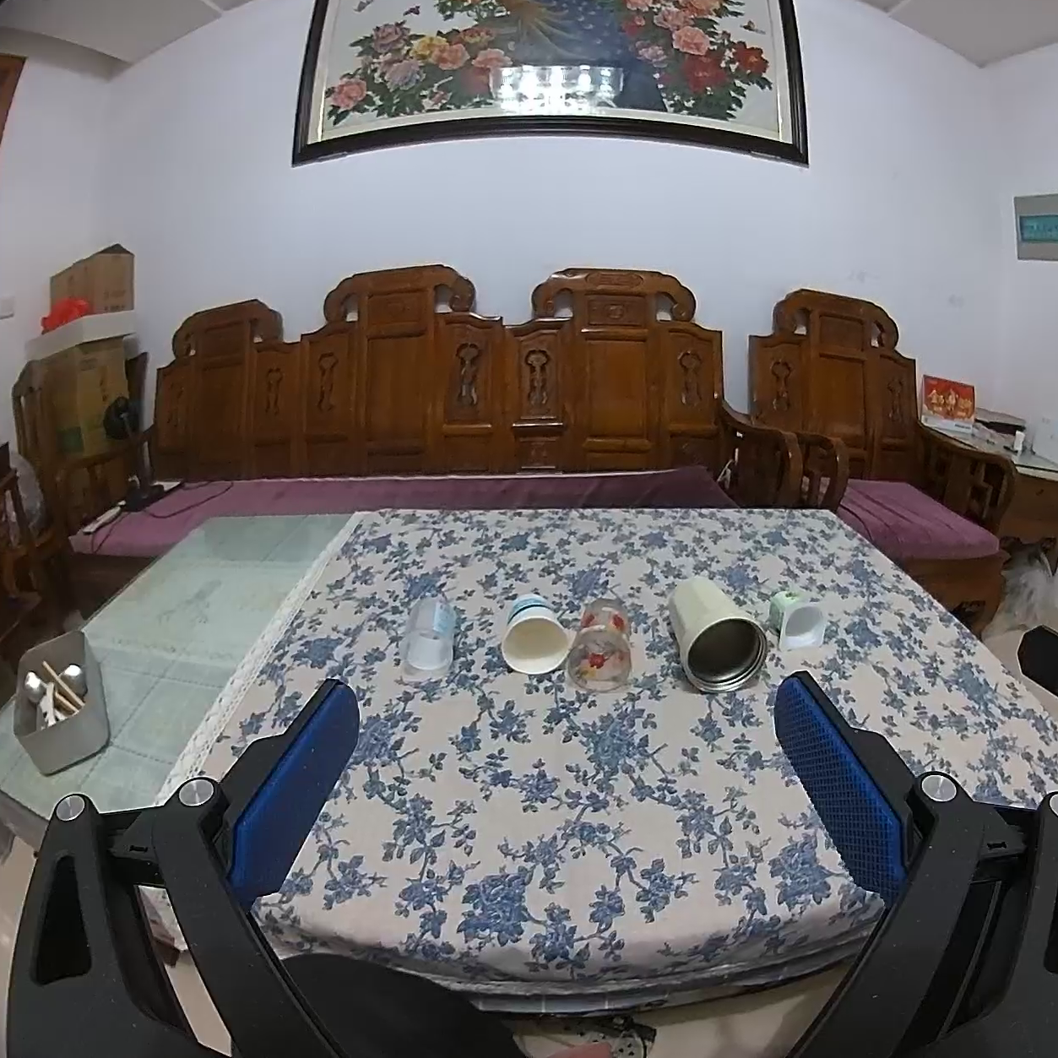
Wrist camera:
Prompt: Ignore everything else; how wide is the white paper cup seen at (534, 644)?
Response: approx. 71 mm

